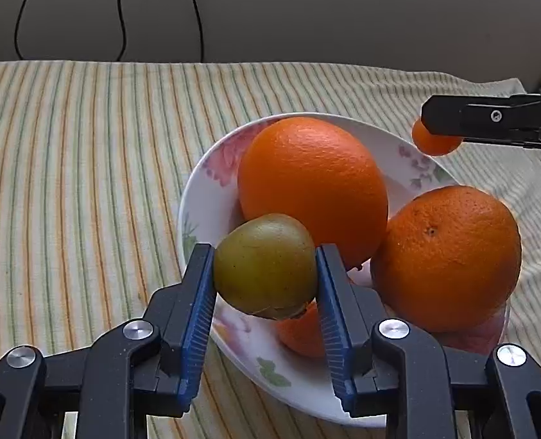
The surface at (x=189, y=372) from the surface at (x=59, y=140), distance in centimetres? Return JSON.
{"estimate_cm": 18.9}
How far from the camera would you say the surface at (x=45, y=327) is in centimetres? Return JSON.
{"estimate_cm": 15.2}
In three-dimensional space, how far apart are the surface at (x=276, y=241) and the surface at (x=286, y=316) in centimetres? Return JSON.
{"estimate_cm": 2.5}
